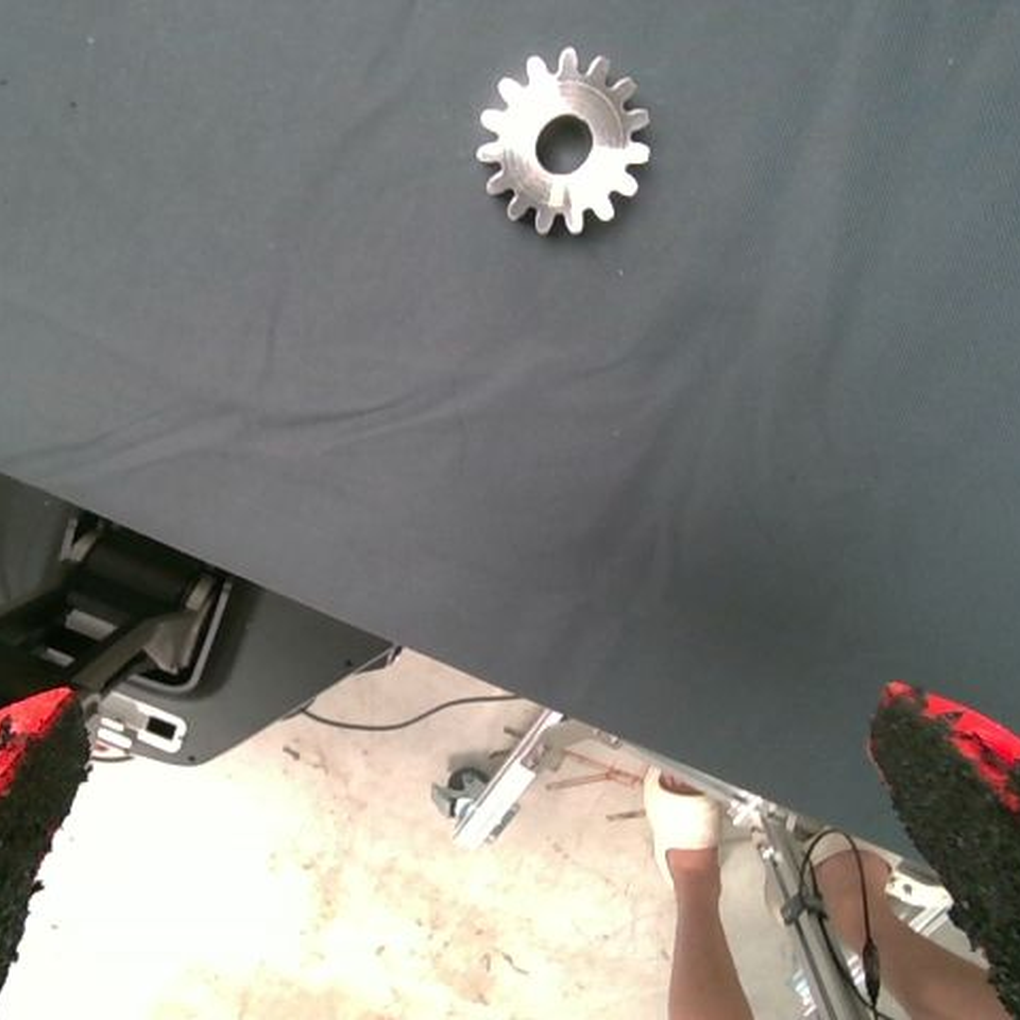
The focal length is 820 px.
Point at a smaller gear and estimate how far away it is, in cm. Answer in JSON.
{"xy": [559, 94], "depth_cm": 24.8}
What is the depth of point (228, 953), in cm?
172.2
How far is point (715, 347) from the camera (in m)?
0.285
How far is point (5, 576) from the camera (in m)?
1.075
